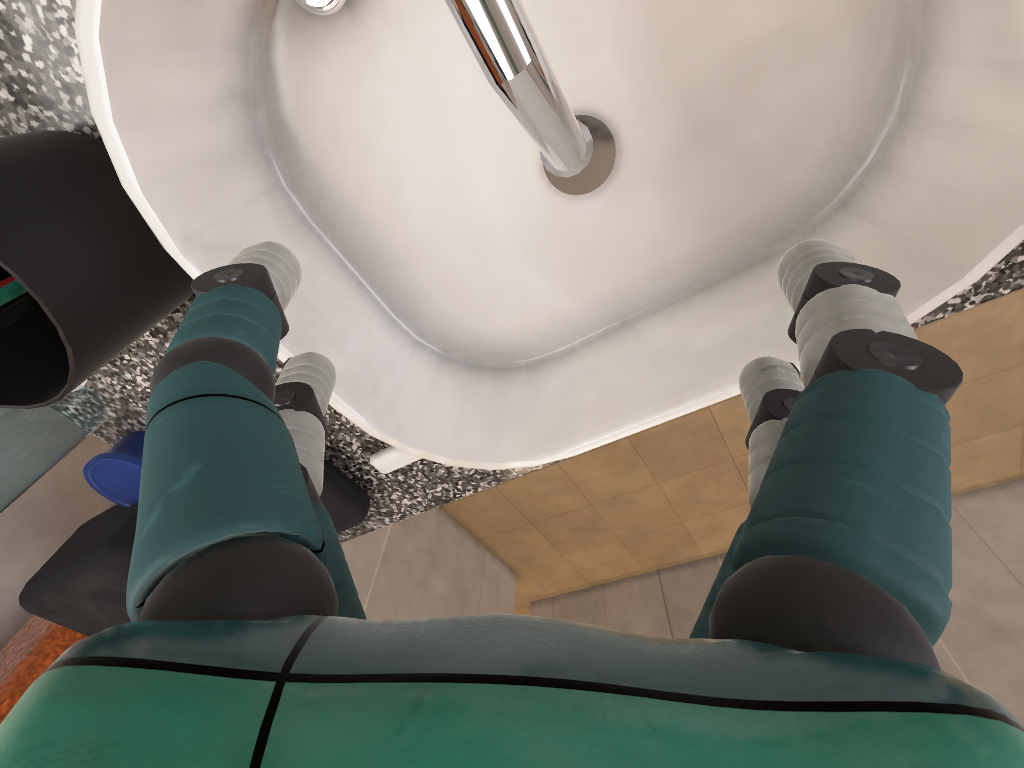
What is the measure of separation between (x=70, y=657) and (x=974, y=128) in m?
0.374

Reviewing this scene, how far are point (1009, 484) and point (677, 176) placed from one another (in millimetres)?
2332

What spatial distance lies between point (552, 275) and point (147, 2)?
0.267 m

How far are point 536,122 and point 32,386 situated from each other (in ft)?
1.297

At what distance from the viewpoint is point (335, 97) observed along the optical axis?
293 mm

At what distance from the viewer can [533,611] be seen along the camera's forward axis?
7.969 feet

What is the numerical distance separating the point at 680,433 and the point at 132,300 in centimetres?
161.8

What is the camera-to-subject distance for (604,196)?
12.69 inches

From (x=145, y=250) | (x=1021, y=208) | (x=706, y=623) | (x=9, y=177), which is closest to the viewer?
(x=706, y=623)

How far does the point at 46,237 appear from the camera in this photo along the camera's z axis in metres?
0.255

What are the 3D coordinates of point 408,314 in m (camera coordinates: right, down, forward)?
(-0.091, -0.061, 0.391)

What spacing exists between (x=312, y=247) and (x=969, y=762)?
0.377 metres

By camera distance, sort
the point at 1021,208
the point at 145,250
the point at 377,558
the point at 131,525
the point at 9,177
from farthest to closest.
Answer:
the point at 377,558, the point at 131,525, the point at 145,250, the point at 9,177, the point at 1021,208

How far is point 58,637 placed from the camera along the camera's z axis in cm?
68.3

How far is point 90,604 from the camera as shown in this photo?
0.505 metres

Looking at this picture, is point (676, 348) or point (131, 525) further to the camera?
point (131, 525)

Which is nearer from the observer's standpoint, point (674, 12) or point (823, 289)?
point (823, 289)

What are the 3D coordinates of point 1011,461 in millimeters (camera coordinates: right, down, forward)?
(1852, 287, 1641)

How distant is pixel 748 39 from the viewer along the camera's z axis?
0.866ft

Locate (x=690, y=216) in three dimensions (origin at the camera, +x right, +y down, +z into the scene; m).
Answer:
(0.132, -0.124, 0.328)

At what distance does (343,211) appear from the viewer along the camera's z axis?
0.339 meters

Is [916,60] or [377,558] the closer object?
[916,60]

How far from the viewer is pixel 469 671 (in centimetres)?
3.1
